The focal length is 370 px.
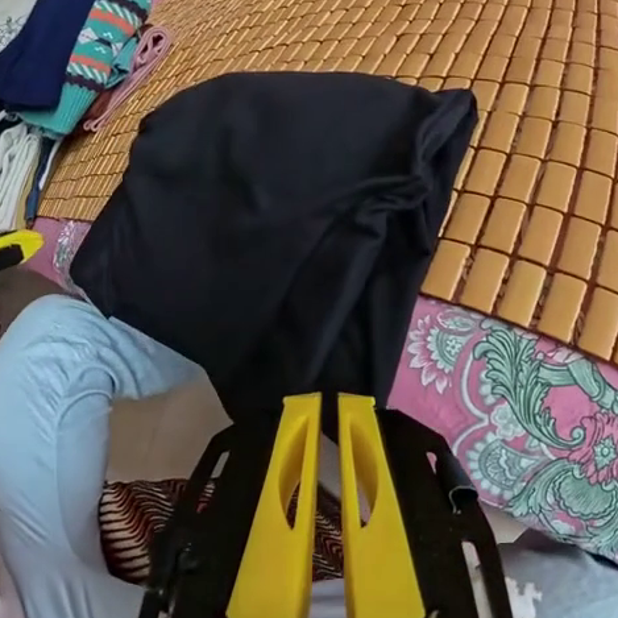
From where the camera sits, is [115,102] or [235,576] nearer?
[235,576]

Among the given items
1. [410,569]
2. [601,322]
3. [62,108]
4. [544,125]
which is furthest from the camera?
[62,108]

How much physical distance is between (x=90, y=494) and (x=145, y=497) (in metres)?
0.072

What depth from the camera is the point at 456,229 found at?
218 millimetres

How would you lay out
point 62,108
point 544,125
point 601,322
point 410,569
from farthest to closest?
point 62,108 → point 544,125 → point 601,322 → point 410,569

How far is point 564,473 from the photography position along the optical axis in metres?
0.151

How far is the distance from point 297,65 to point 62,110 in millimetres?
449

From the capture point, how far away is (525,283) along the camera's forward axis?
186 mm

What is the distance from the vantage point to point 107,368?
0.434 meters

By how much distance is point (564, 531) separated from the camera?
14.7cm

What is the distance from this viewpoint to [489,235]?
206mm

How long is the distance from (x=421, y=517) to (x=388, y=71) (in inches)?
13.95

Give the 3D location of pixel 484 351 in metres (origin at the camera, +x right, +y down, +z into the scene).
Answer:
(0.096, 0.020, 0.188)

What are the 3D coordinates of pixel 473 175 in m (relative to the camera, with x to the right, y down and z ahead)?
(0.105, -0.091, 0.226)

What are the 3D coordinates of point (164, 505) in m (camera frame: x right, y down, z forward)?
(-0.182, 0.230, 0.387)

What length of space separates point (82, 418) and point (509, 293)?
1.430 feet

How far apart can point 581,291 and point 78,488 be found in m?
0.468

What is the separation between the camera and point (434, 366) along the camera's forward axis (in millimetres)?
199

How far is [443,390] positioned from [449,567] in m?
0.148

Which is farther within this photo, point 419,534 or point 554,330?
point 554,330

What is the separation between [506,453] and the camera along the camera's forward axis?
17.0 cm

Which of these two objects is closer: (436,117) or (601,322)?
(601,322)

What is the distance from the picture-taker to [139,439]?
991 millimetres
